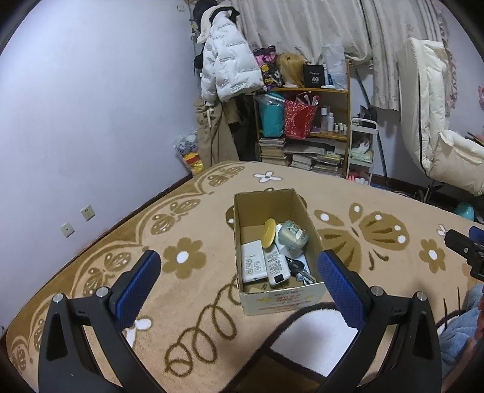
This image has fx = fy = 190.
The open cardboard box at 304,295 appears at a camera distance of 25.7 cm.
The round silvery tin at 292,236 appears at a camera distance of 32.0 cm.
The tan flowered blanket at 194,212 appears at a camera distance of 57.2 cm.
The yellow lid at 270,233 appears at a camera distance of 36.6 cm.
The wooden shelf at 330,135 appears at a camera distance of 112.5 cm.
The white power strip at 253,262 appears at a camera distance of 36.1 cm.
